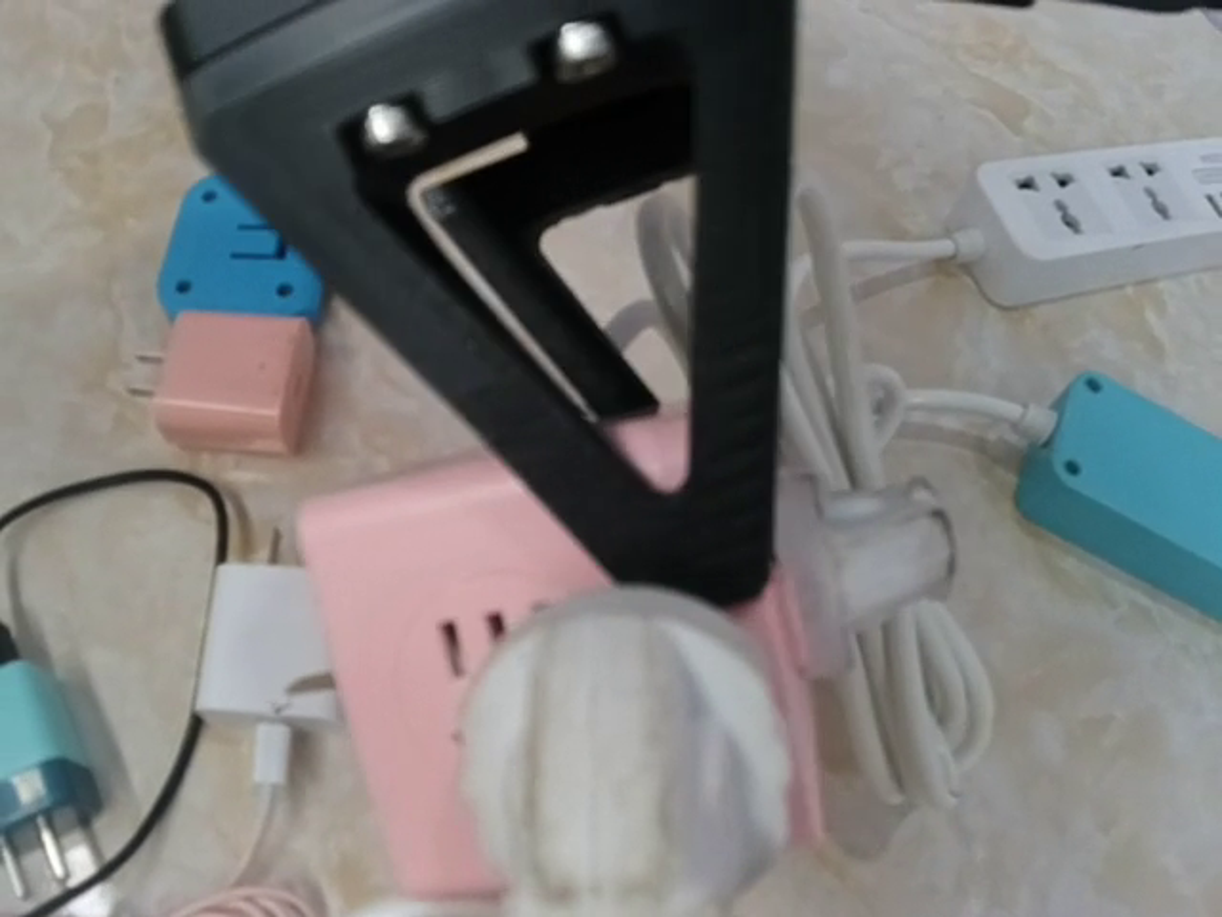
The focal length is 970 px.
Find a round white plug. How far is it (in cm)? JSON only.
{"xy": [621, 747], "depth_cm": 7.9}
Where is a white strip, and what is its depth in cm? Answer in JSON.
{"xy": [1098, 218], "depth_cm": 35.2}
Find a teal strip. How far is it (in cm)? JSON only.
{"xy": [1127, 488], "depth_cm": 29.7}
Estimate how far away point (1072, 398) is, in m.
0.31
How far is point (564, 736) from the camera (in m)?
0.08
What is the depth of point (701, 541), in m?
0.11
